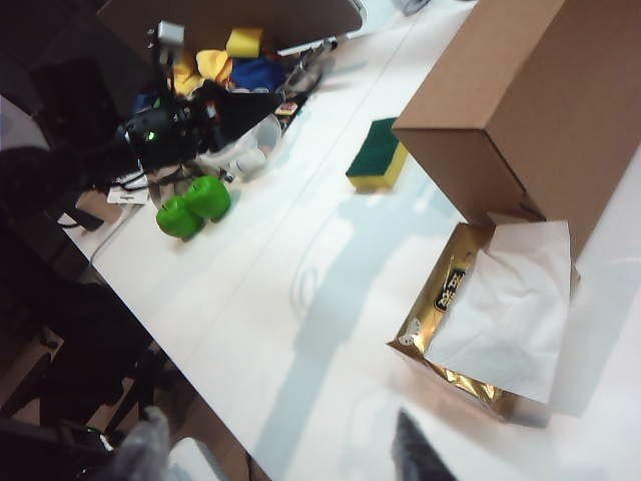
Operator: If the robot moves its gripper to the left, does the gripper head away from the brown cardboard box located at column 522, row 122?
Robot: Yep
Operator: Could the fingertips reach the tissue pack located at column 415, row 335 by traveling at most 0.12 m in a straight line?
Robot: Nope
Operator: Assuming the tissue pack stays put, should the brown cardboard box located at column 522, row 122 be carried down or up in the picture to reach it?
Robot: Down
